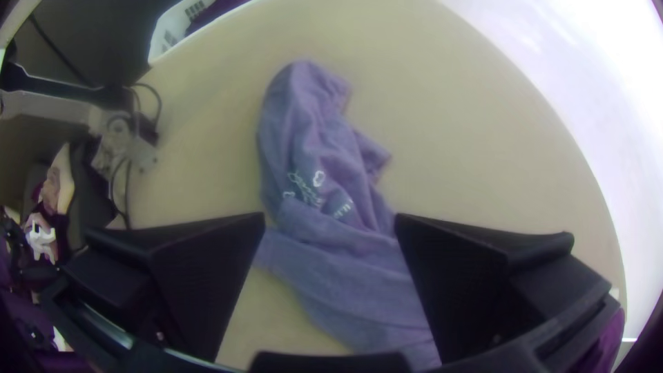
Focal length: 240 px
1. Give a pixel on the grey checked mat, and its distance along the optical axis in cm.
no grey checked mat visible
2. Point to the t-shirt, then give the depth in cm.
(317, 152), 24.1 centimeters
